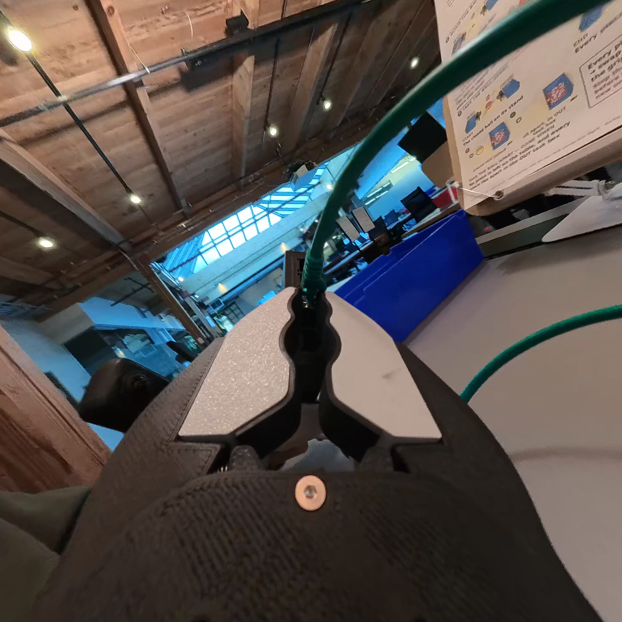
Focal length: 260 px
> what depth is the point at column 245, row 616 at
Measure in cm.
3.7 cm from the camera.
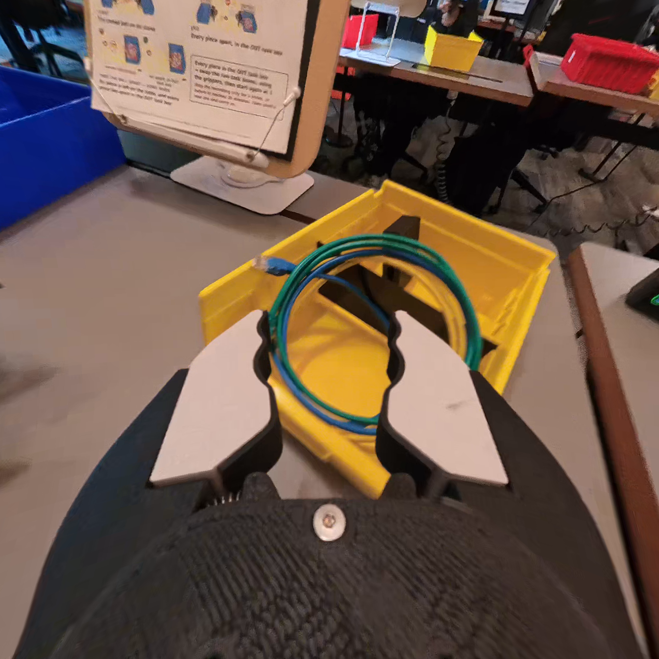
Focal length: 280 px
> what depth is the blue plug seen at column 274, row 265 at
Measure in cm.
23.5 cm from the camera.
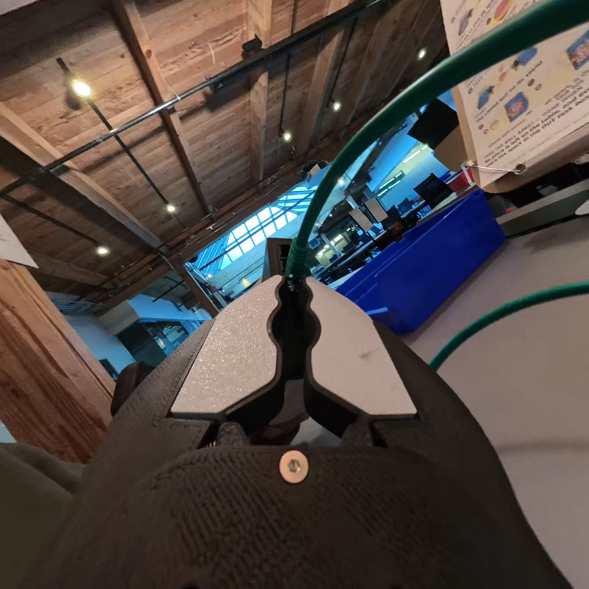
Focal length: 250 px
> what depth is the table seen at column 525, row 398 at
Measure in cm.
16.8 cm from the camera.
